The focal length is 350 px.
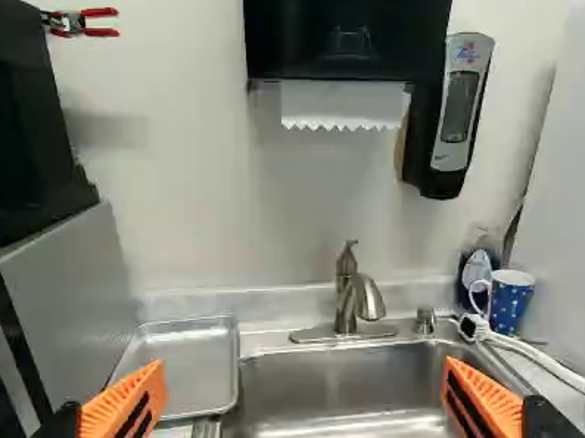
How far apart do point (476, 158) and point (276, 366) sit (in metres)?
0.659

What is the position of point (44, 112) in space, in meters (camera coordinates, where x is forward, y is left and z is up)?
(0.562, 0.365, 0.152)

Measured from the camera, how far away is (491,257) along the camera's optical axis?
820 mm

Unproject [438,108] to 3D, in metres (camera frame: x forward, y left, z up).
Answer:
(0.714, -0.279, 0.205)

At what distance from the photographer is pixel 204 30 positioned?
2.381 ft

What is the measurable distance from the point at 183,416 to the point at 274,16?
61.3 cm

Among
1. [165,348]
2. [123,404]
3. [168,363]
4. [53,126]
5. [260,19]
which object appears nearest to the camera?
[123,404]

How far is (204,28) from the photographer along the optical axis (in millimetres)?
725

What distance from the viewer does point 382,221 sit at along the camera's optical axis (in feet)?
2.811

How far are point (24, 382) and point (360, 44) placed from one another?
24.65 inches

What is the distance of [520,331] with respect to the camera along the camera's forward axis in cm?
77.5

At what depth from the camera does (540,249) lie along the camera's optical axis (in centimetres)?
74.6

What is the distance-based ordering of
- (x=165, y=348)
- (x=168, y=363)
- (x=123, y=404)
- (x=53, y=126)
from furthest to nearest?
1. (x=165, y=348)
2. (x=168, y=363)
3. (x=53, y=126)
4. (x=123, y=404)

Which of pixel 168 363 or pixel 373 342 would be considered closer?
pixel 168 363

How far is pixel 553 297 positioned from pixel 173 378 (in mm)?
793

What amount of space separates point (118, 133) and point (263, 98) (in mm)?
295

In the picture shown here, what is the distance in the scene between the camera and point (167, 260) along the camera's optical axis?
0.819m

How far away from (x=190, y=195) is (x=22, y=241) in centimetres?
36.5

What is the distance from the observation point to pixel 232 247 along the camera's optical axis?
0.830 m

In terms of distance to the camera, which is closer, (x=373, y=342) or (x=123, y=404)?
(x=123, y=404)

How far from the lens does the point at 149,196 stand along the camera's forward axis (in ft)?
2.564

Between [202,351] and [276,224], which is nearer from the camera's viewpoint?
[202,351]

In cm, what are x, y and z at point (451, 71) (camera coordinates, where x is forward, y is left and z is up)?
(69.8, -29.3, 26.4)
